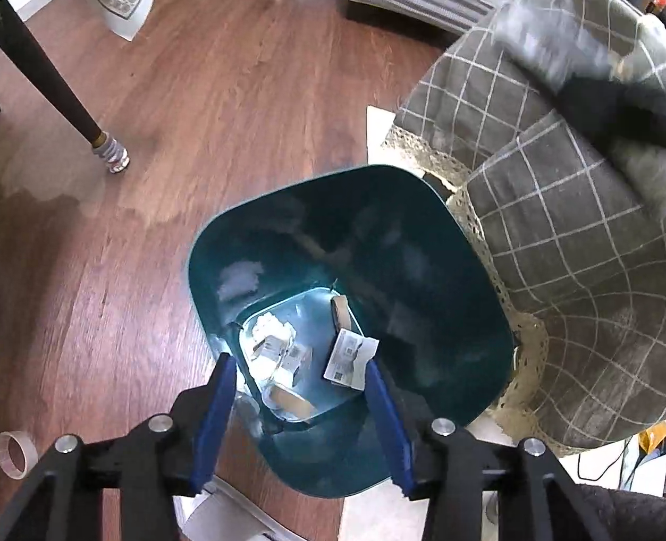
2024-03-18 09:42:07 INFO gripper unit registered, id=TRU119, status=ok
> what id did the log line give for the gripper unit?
the log gives the id as TRU119.
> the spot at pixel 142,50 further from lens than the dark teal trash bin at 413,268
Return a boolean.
True
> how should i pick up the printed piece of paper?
pinch it gently by an edge
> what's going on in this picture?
a black and blue gripper is held over a dark green bin with a few paper scraps in it, on a wood-look floor beside a grey checked cloth with lacy trim.
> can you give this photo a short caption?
gripper over a bin with scraps inside
